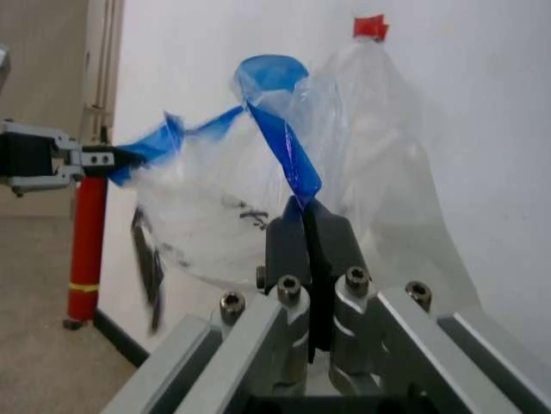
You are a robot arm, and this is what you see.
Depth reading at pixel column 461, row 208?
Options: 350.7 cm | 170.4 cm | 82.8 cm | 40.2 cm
40.2 cm
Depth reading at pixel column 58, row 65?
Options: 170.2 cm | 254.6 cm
170.2 cm
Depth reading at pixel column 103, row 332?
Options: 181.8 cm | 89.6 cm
89.6 cm
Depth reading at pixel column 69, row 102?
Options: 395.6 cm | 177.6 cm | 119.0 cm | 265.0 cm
177.6 cm
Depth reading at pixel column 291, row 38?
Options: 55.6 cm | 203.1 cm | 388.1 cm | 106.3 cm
55.6 cm
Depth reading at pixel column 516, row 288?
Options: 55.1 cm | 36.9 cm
36.9 cm
